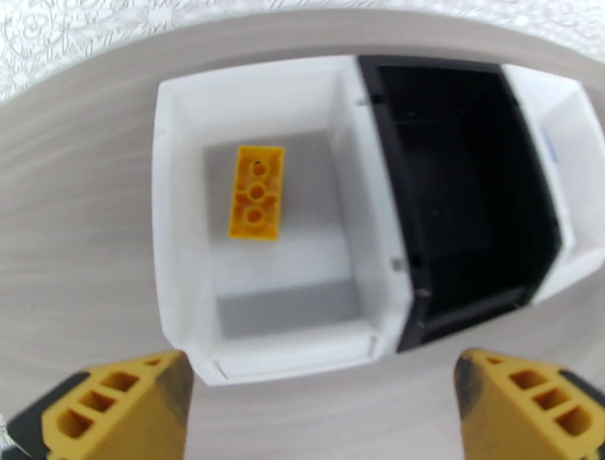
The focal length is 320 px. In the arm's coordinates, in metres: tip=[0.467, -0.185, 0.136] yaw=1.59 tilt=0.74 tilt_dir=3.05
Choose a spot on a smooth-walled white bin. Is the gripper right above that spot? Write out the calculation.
Smooth-walled white bin: pixel (318, 299)
Going straight down, the gripper lands at: (305, 342)
Gap right in the image ~ 0.011 m
Gap up in the image ~ 0.026 m
Image right, in the arm's axes = (cos(yaw), sin(yaw)) = (cos(1.59), sin(1.59)) = (-0.019, 1.000)
Image up, in the arm's axes = (-sin(yaw), cos(yaw)) = (-1.000, -0.019)
Move = gap right * image right + gap up * image up = 0.011 * (-0.019, 1.000) + 0.026 * (-1.000, -0.019) = (-0.026, 0.011) m
Goal = tip + move = (0.467, -0.185) + (-0.026, 0.011) = (0.441, -0.174) m
Length of the move = sqrt((-0.026)**2 + 0.011**2) = 0.028 m
Lined up (within 0.02 m)? 0.028 >= 0.02, so no
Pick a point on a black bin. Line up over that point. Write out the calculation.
Black bin: pixel (482, 237)
Going straight down, the gripper lands at: (305, 342)
Gap right in the image ~ 0.146 m
Gap up in the image ~ 0.070 m
Image right, in the arm's axes = (cos(yaw), sin(yaw)) = (cos(1.59), sin(1.59)) = (-0.019, 1.000)
Image up, in the arm's axes = (-sin(yaw), cos(yaw)) = (-1.000, -0.019)
Move = gap right * image right + gap up * image up = 0.146 * (-0.019, 1.000) + 0.070 * (-1.000, -0.019) = (-0.073, 0.145) m
Goal = tip + move = (0.467, -0.185) + (-0.073, 0.145) = (0.394, -0.040) m
Length of the move = sqrt((-0.073)**2 + 0.145**2) = 0.162 m
Lined up to begin with (within 0.02 m)? 0.162 >= 0.02, so no
